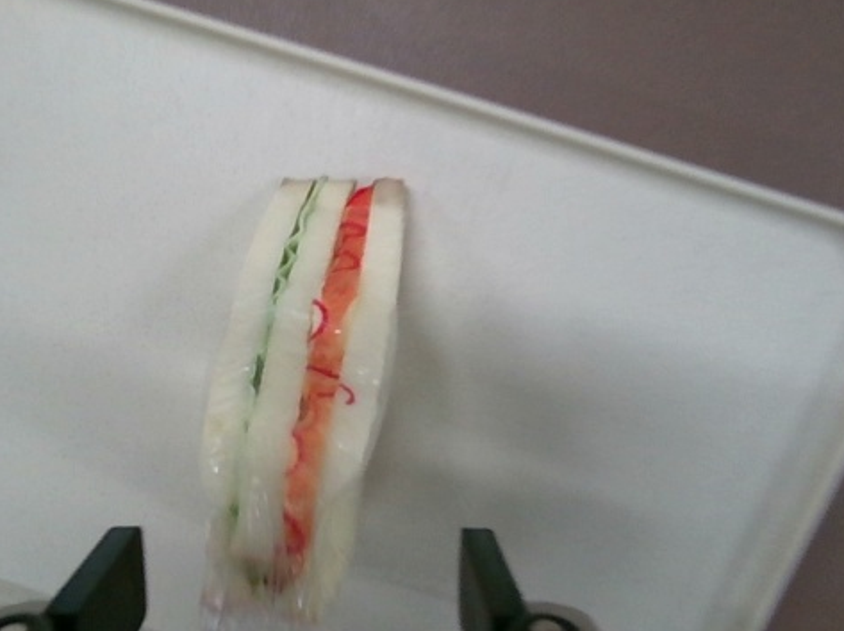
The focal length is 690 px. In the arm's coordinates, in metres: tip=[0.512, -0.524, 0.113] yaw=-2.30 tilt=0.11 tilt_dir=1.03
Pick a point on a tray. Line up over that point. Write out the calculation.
Tray: at (652, 346)
Where the gripper would land: (324, 497)
Offset right in the image ≈ 0.110 m
Offset up in the image ≈ 0.027 m
Image right, in the arm's axes = (cos(yaw), sin(yaw)) = (cos(-2.30), sin(-2.30)) = (-0.666, -0.746)
Image up, in the arm's axes = (-sin(yaw), cos(yaw)) = (0.746, -0.666)
Move = offset right × image right + offset up × image up = 0.110 × (-0.666, -0.746) + 0.027 × (0.746, -0.666) = (-0.053, -0.100) m
Target = tip + move = (0.512, -0.524) + (-0.053, -0.100) = (0.459, -0.624) m
Length of the move = √((-0.053)² + (-0.100)²) = 0.113 m
Lined up to begin with (within 0.02 m)? 0.113 ≥ 0.02, so no
